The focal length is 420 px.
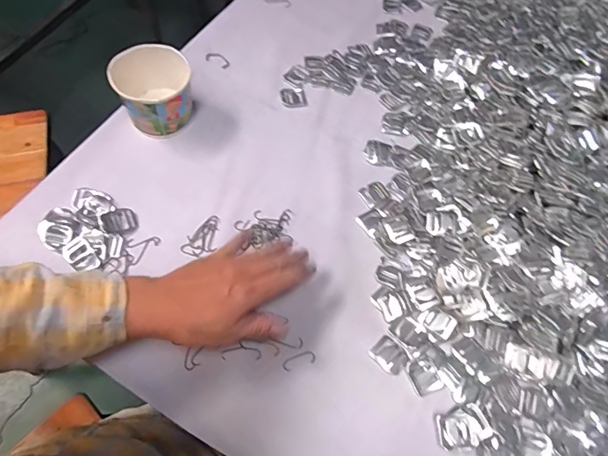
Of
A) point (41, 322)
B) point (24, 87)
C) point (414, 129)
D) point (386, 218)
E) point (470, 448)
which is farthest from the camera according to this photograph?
point (24, 87)

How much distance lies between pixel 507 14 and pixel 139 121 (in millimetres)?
585

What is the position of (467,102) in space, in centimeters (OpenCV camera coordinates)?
(22.4, -17.1, 58.5)

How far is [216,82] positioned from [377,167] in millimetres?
255

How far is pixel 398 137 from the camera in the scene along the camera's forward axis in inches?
22.78

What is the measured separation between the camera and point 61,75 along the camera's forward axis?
1780 millimetres

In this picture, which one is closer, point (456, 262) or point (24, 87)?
point (456, 262)

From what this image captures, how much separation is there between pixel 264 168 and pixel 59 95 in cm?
172.7

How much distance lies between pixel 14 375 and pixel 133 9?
1464 millimetres

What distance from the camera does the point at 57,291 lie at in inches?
12.64

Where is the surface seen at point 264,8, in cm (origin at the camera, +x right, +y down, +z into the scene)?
(-6.3, -34.5, 66.8)

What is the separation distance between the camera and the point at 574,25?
25.07 inches

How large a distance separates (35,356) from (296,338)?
0.234 meters

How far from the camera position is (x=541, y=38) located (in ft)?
1.999

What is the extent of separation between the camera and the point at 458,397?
1.408 feet

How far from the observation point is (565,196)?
1.578 feet

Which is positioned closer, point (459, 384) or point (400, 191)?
point (459, 384)

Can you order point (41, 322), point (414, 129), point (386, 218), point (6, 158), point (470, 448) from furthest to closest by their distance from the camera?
point (6, 158)
point (414, 129)
point (386, 218)
point (470, 448)
point (41, 322)

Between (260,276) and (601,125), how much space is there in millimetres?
474

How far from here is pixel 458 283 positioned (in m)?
0.466

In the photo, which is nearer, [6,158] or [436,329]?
[436,329]

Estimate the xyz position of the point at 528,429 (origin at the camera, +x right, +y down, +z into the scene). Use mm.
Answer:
(219, 197, 419)

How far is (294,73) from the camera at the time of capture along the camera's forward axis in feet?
2.008
